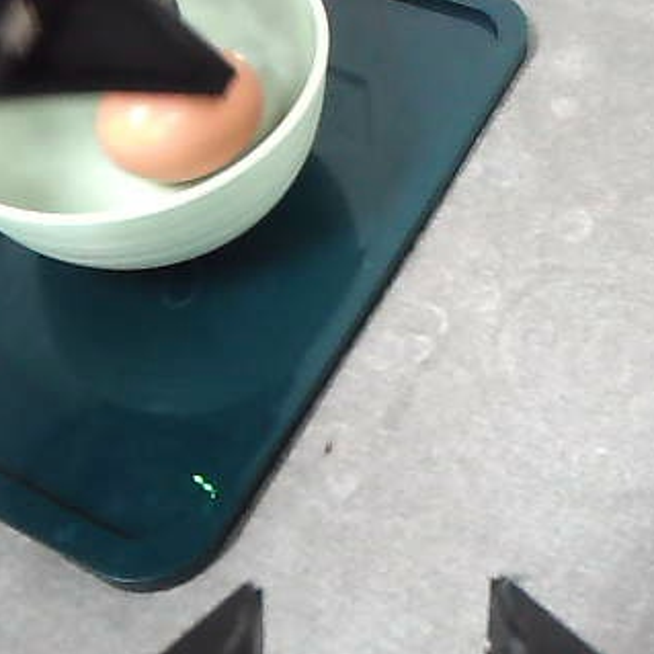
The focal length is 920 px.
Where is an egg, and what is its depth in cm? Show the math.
Pixel: (165, 136)
Opposite edges: (108, 152), (262, 97)
Span in the image = sqrt((262 - 108)^2 + (152 - 97)^2) = 164 px
Real span: about 5.4 cm
Depth = focal length * real span / span in the image = 920 * 5.4 / 164 = 30.3 cm
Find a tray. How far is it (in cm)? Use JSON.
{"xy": [111, 413], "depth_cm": 29.8}
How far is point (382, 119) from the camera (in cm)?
35.0
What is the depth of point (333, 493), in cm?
28.2
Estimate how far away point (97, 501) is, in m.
0.283
